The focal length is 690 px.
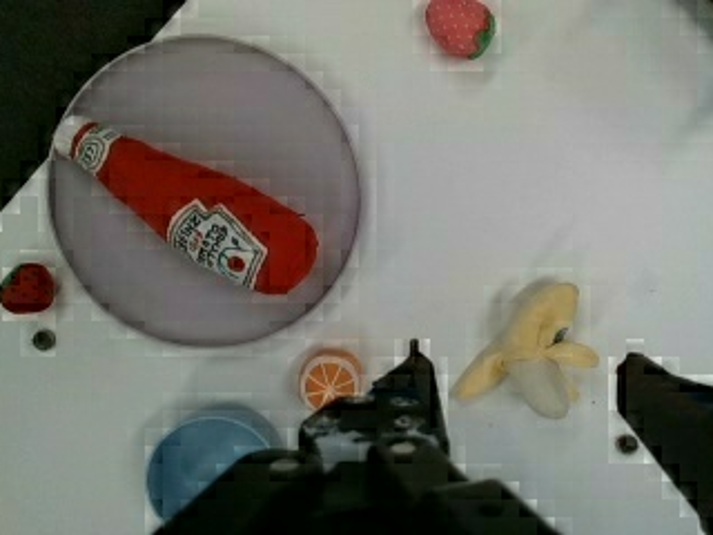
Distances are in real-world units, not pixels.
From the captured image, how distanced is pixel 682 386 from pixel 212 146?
0.455 metres

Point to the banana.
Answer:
[535, 344]

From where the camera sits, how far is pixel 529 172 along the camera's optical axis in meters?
0.563

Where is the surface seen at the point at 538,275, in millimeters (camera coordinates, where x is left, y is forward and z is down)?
(-150, 559, 7)

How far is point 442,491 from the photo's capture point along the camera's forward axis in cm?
9.0

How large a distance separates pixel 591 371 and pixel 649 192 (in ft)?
0.509

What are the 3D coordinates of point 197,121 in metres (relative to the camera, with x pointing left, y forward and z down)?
(0.125, 0.547, -0.115)

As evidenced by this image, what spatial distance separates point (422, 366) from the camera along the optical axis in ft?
0.496

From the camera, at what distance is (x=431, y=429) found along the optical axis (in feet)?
0.398

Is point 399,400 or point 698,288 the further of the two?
point 698,288

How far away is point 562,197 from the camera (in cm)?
56.2

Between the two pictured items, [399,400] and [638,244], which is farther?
[638,244]

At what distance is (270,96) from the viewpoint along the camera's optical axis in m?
0.544

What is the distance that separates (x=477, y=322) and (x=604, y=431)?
13.7 cm

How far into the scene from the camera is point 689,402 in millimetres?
142

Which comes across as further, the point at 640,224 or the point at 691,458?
the point at 640,224

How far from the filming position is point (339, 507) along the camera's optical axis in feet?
0.343

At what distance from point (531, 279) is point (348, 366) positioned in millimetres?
166
